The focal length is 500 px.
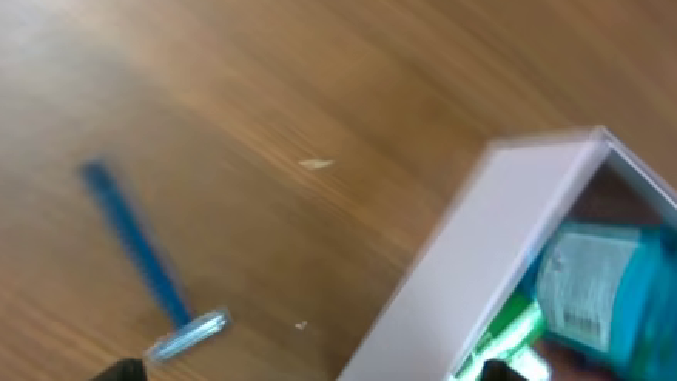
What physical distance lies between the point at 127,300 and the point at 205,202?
0.069 metres

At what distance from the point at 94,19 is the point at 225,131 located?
0.091 meters

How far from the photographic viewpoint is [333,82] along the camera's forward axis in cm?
30.3

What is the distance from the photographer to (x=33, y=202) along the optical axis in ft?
0.842

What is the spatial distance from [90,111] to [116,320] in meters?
0.115

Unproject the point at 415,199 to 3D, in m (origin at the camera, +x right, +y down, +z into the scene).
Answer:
(0.048, 0.006, 0.319)

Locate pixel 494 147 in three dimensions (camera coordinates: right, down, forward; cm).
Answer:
(10.1, -2.8, 33.2)

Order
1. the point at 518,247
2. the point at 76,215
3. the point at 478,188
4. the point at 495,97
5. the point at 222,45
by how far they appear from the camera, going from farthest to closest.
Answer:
the point at 495,97 > the point at 478,188 > the point at 222,45 > the point at 76,215 > the point at 518,247

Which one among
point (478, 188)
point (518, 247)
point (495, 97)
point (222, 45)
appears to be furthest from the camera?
point (495, 97)

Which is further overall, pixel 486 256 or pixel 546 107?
pixel 546 107

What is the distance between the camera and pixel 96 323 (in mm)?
266

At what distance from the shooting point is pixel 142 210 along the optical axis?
0.273 m

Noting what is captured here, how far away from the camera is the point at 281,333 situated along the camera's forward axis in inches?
11.62

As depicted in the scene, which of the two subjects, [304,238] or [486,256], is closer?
[486,256]

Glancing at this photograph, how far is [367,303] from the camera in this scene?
12.22 inches

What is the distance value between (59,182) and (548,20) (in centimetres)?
32.1

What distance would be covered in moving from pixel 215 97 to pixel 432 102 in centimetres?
13.5

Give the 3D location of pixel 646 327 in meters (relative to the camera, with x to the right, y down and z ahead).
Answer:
(0.137, 0.061, 0.225)

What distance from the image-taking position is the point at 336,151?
30.4cm

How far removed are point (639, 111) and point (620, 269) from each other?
17.3 cm

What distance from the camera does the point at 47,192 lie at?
25.9 centimetres

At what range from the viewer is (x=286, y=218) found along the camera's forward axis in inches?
11.63

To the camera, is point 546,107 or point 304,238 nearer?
point 304,238
